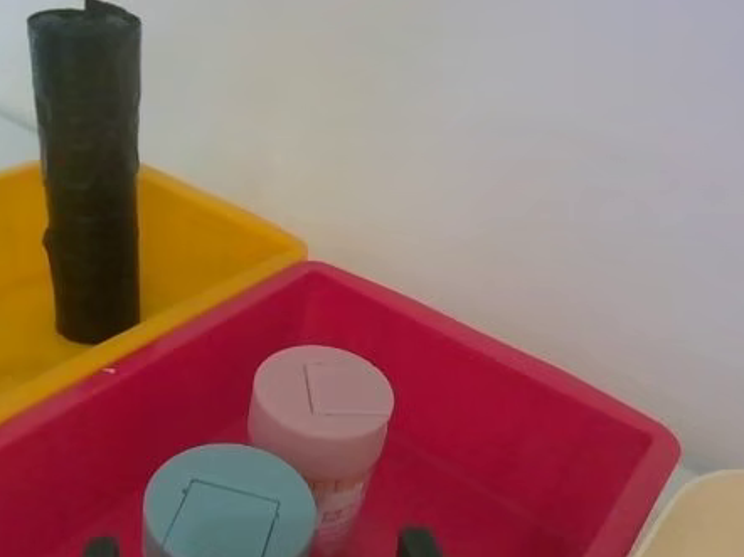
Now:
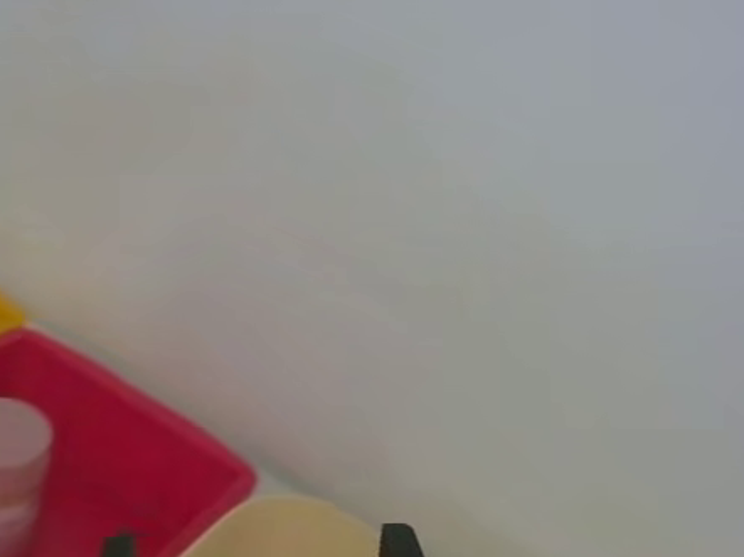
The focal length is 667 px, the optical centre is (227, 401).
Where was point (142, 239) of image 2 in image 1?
[442, 137]
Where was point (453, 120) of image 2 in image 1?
out of view
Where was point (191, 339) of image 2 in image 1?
[511, 262]
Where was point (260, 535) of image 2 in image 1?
[695, 530]
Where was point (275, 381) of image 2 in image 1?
[646, 308]
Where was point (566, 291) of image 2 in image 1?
out of view
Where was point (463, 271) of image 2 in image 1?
out of view
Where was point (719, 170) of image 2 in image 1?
out of view
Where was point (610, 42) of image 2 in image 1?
out of view
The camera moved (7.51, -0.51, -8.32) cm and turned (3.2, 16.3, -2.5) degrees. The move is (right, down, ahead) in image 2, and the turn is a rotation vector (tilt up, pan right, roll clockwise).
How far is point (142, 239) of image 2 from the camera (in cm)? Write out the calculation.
Match in image 1: (442, 137)
Lens distortion: small
Without the rotation = (442, 137) rotated by (-3.2, -16.3, 2.5) degrees = (253, 196)
Disparity in x = 253 - 142 = 111 px
Pixels from centre = 253 - 227 = 26 px
Depth = (focal length * move right - pixels from centre * move ahead) / disparity = (667 * 7.51 - 26 * (-8.32)) / 111 = (5009.17 - (-216.32)) / 111 = 5225.49 / 111 = 47.1 cm
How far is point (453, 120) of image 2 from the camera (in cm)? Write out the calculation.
Match in image 1: out of view, so can't triangulate
Depth by eye ~ 33.8 cm
